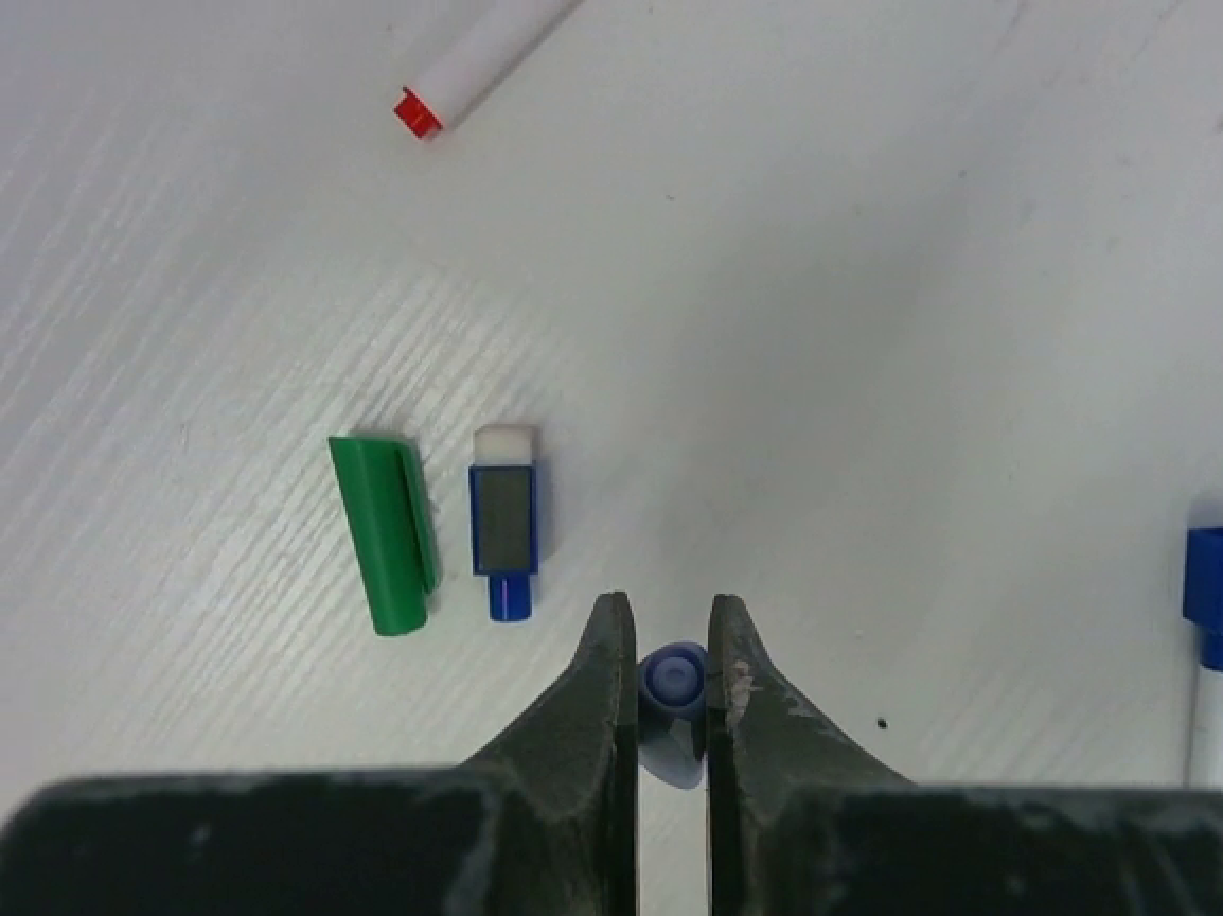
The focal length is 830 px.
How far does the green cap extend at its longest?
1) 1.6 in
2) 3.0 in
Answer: 1
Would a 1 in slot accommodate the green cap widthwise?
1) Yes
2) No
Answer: 1
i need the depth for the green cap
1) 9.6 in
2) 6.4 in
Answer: 2
